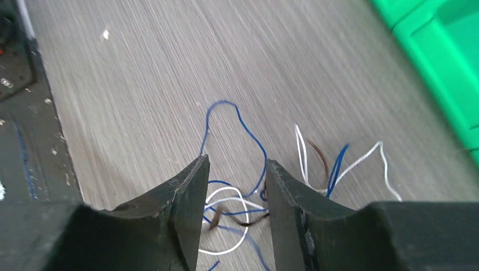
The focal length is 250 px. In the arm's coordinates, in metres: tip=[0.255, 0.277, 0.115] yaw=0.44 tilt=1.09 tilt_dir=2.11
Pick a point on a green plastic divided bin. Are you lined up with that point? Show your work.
Green plastic divided bin: pixel (433, 25)
Where the gripper would land, going straight down: (257, 172)
Offset right in the picture ≈ 0.150 m
Offset up in the picture ≈ 0.113 m
Picture right, in the arm's axes = (cos(yaw), sin(yaw)) = (cos(0.44), sin(0.44)) = (0.905, 0.426)
Picture up, in the arm's axes = (-sin(yaw), cos(yaw)) = (-0.426, 0.905)
Move = offset right * picture right + offset up * picture up = 0.150 * (0.905, 0.426) + 0.113 * (-0.426, 0.905) = (0.088, 0.166) m
New position = tip + move = (0.255, 0.277) + (0.088, 0.166) = (0.343, 0.443) m
Distance to move = sqrt(0.088^2 + 0.166^2) = 0.188 m
Lined up (within 0.02 m)? 0.188 >= 0.02, so no
